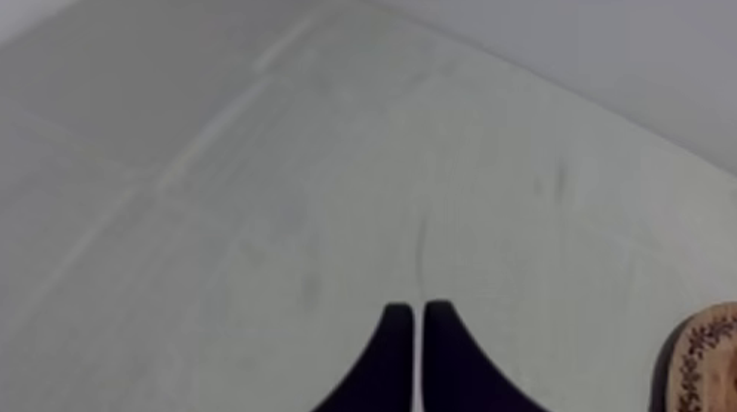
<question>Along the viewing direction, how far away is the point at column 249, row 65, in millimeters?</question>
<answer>522 millimeters</answer>
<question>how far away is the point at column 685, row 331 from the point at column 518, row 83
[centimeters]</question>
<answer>34.9 centimeters</answer>
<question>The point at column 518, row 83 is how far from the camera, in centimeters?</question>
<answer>62.3 centimeters</answer>
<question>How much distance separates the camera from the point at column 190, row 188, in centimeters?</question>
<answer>39.2 centimeters</answer>
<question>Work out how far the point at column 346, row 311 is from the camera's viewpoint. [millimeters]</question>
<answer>345 millimeters</answer>
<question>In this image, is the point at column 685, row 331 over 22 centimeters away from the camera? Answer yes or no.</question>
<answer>yes</answer>
